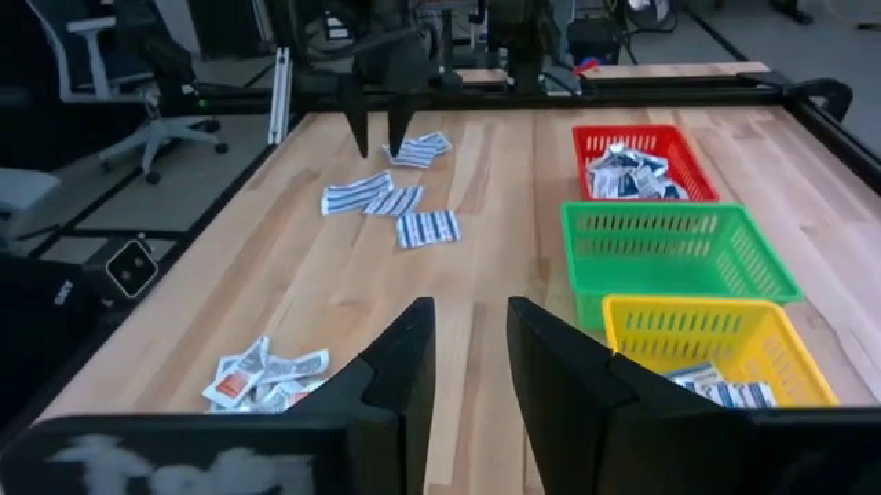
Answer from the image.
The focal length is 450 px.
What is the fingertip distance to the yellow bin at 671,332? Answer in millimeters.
258 mm
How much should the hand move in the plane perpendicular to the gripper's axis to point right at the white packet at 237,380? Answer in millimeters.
165 mm left, then 161 mm down
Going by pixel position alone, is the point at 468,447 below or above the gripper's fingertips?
below
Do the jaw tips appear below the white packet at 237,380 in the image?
no
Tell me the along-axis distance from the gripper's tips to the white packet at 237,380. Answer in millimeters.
186 mm
